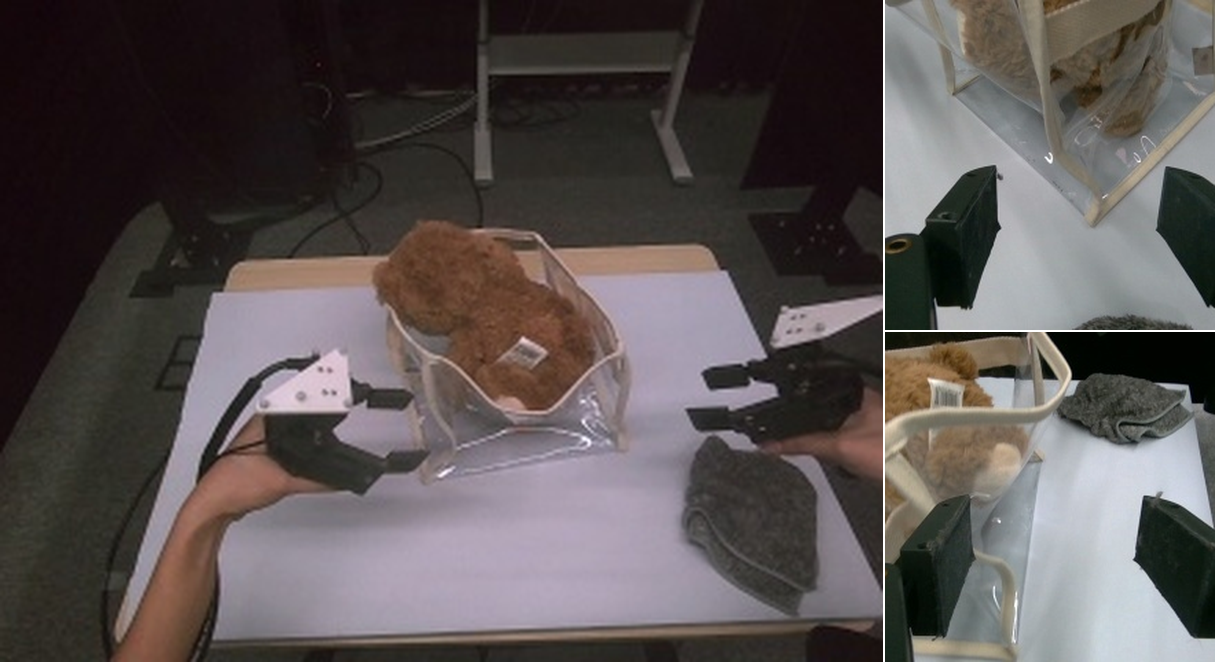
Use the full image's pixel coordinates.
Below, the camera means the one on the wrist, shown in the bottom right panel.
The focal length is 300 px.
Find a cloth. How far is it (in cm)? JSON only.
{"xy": [1122, 405], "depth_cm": 41.9}
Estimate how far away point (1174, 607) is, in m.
0.083
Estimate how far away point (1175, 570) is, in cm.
8.3
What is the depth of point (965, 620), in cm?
26.4
